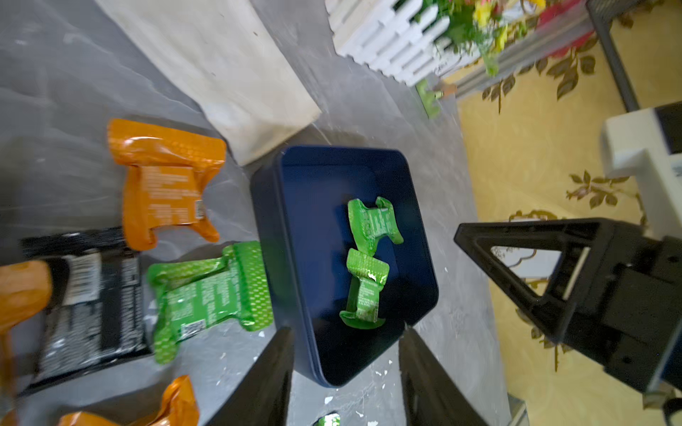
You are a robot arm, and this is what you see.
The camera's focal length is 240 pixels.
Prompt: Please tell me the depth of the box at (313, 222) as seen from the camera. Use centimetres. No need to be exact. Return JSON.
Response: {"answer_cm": 26}

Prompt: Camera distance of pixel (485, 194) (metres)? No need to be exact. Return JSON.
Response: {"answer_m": 0.62}

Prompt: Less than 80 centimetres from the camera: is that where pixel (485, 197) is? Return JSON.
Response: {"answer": true}

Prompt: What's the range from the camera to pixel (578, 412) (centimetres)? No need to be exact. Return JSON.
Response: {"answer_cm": 46}

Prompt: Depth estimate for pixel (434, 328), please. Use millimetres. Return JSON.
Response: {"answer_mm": 368}

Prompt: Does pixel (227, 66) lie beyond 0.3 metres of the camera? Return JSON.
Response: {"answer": false}

